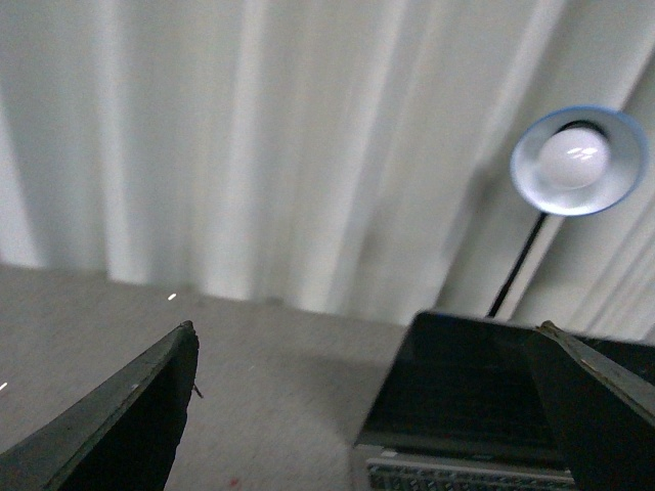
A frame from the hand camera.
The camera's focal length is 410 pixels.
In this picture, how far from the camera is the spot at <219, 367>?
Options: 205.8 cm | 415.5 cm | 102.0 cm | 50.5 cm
50.5 cm
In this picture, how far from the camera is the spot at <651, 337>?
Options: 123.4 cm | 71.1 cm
71.1 cm
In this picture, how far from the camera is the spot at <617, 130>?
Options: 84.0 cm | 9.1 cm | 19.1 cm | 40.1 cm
40.1 cm
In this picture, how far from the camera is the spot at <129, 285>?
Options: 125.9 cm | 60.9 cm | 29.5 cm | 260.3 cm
60.9 cm
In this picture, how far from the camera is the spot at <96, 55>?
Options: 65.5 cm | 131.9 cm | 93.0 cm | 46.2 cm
46.2 cm
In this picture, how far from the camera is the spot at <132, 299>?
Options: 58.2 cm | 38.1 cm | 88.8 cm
58.2 cm
